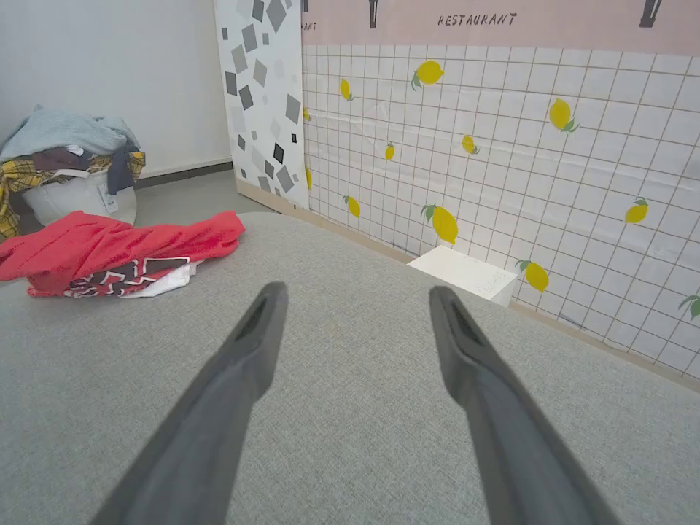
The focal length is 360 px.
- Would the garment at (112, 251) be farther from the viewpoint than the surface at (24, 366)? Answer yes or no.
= Yes.
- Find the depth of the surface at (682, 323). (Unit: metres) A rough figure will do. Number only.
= 0.68
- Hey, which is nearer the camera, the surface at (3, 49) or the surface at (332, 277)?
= surface at (332, 277)
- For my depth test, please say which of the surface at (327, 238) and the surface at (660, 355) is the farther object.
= surface at (660, 355)
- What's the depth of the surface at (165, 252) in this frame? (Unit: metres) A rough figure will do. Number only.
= 0.39
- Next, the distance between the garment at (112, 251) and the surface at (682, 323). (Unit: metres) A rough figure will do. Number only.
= 0.94
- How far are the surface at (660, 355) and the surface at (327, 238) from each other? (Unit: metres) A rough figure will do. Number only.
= 0.73
